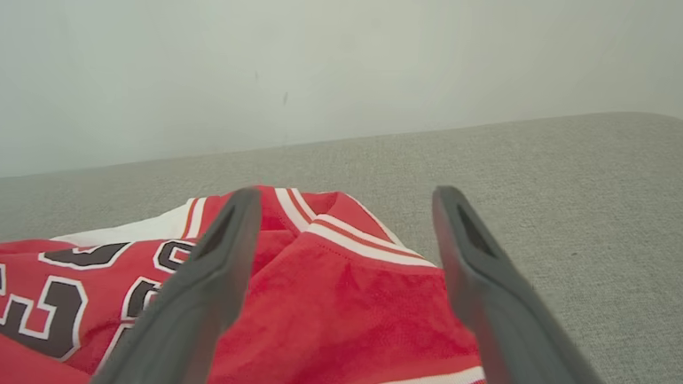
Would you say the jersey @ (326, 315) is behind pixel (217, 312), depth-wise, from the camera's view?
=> yes
